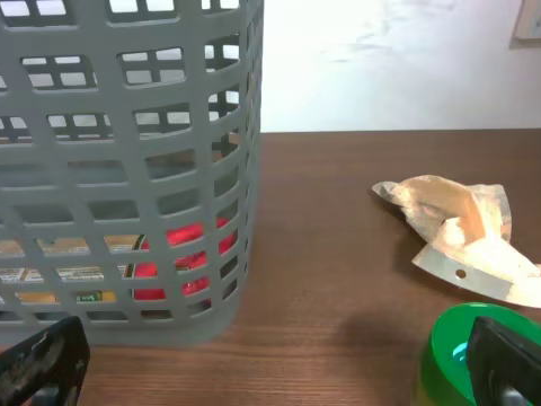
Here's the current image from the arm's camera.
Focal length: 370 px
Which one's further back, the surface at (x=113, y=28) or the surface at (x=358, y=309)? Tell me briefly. Looks like the surface at (x=358, y=309).
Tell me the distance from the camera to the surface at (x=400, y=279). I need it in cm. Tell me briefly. 32.6 centimeters, roughly.
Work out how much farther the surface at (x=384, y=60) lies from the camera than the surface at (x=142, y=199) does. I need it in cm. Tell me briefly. 35.8 centimeters more distance.
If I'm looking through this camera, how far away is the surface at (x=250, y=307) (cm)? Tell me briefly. Depth: 30.8 centimeters.
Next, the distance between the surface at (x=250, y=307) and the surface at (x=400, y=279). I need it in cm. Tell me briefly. Estimated: 13.6 centimeters.
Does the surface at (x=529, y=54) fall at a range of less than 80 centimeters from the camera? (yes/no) Yes
